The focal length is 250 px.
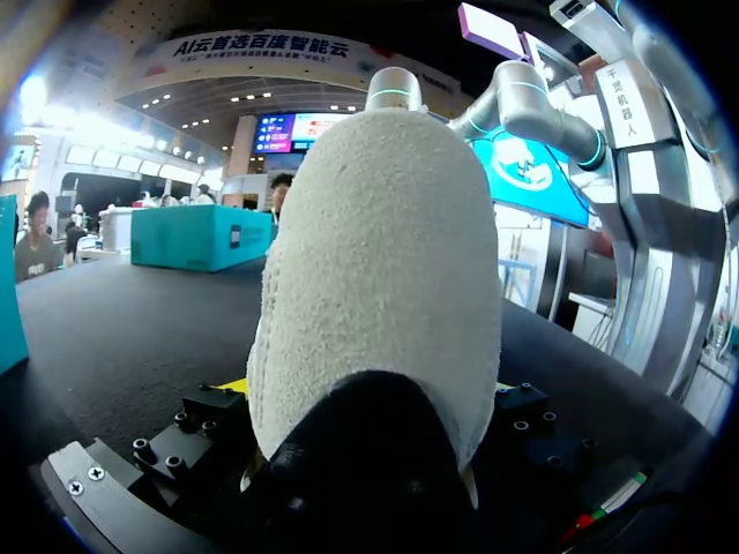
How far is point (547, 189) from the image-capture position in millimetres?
1305

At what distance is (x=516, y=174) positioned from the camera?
133.1 cm

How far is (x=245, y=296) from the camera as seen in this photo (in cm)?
32.0

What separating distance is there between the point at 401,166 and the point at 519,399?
8.6 centimetres

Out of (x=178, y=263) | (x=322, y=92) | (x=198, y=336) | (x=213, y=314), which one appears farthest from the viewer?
(x=322, y=92)

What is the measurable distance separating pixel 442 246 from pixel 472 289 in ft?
0.043

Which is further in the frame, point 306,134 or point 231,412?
point 306,134

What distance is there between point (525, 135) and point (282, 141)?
290.35 inches

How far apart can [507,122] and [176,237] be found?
735mm

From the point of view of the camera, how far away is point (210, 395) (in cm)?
6.5

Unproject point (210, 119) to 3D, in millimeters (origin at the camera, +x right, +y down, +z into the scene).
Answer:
(-4425, -4595, 4656)

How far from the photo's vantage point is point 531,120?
0.319m

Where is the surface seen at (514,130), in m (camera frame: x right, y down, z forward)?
(0.306, -0.316, 0.369)

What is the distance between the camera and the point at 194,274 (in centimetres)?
39.4

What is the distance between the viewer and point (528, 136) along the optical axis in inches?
14.43

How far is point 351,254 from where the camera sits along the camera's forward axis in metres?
0.055

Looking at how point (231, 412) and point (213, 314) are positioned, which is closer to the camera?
point (231, 412)

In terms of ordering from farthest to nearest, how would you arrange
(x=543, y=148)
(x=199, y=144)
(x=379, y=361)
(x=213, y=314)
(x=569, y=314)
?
(x=199, y=144)
(x=569, y=314)
(x=543, y=148)
(x=213, y=314)
(x=379, y=361)

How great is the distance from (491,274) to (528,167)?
1.848 meters

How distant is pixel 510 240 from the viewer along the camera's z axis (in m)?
3.405

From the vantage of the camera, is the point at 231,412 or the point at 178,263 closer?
the point at 231,412

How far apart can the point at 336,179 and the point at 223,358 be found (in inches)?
6.73

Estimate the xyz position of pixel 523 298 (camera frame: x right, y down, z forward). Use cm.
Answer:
(185.3, 18.9, 248.4)
